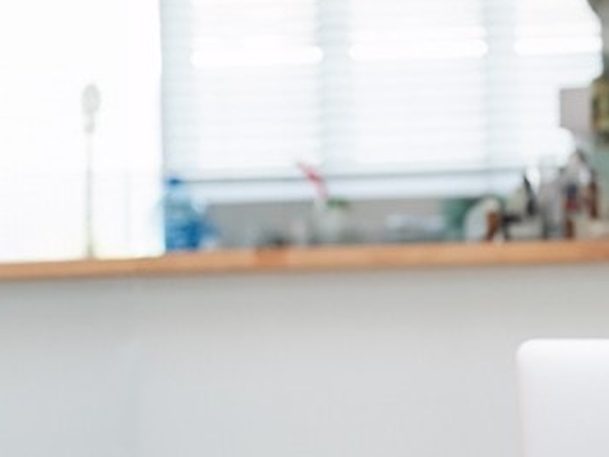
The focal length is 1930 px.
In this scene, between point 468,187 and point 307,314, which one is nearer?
point 307,314

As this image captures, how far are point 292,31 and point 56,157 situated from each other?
47.8 inches

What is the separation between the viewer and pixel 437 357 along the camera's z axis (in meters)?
3.75

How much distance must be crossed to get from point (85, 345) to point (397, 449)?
2.14 ft

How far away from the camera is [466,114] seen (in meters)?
5.57

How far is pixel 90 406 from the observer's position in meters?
3.84

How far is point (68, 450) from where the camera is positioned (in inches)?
150

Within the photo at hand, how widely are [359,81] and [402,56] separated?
5.7 inches

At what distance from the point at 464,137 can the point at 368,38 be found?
0.40 meters

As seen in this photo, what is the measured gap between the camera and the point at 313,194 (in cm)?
557

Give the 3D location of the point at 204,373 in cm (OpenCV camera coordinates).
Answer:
(-19, 28, 377)

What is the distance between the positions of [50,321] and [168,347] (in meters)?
0.24

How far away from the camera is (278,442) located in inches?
148

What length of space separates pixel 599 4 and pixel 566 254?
1106 millimetres

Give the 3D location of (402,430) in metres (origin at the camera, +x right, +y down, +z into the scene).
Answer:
(0.19, 0.39, 3.75)

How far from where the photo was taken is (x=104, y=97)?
4.60 meters

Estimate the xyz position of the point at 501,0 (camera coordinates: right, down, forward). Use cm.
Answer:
(57, -65, 553)

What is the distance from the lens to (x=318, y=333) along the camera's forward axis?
3757 millimetres

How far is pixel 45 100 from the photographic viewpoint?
469cm
